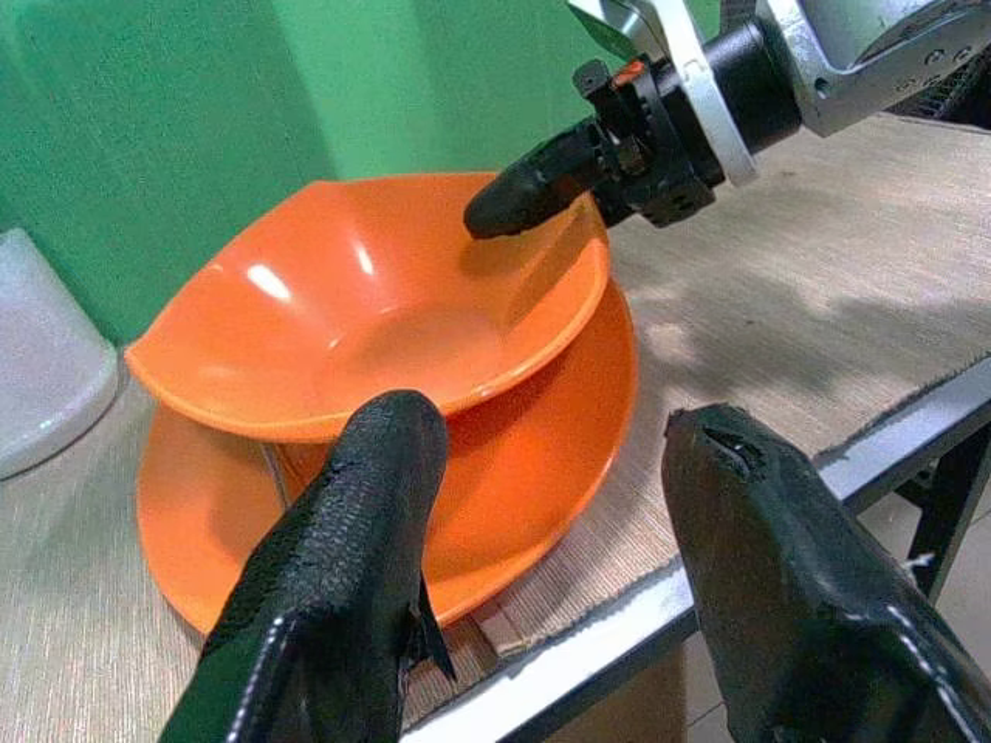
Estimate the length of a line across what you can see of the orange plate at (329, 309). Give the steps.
True span ≈ 18.6 cm
Endpoints: (128, 354), (605, 248)
Apparent span = √((605 - 128)² + (354 - 248)²) = 489 px
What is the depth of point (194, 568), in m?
0.227
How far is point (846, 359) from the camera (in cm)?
26.0
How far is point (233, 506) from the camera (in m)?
0.251
